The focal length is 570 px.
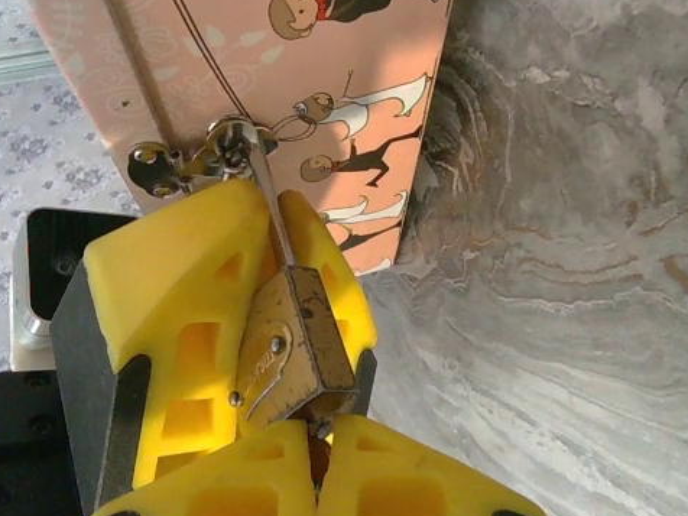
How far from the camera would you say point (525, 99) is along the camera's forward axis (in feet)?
0.427

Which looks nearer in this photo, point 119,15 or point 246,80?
point 119,15

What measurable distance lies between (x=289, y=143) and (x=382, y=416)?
0.783 ft

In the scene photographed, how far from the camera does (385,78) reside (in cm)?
13.4

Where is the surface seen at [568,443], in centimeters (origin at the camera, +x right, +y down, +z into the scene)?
(5.7, 4.7, 14.8)

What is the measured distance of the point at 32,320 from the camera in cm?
17.3

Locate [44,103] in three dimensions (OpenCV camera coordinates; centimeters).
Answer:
(-41.6, -21.5, 74.8)

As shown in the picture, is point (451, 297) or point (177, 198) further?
point (451, 297)

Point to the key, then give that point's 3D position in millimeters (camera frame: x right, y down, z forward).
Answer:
(317, 450), at (-4, 27, 81)

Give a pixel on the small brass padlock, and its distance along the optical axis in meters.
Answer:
(294, 340), 0.094 meters

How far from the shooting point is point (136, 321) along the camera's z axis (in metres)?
0.095

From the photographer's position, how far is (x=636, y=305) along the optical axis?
11.2cm

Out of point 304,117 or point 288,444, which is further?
point 304,117

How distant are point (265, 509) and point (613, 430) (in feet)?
0.294

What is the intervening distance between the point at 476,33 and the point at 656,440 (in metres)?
0.101

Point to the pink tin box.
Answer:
(236, 5)

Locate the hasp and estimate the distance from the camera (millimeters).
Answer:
(200, 158), 123 millimeters

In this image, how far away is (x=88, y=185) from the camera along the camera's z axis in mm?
740

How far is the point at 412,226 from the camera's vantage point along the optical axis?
21.9 centimetres

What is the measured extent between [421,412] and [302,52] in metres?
0.191

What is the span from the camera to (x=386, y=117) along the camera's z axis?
0.147 meters
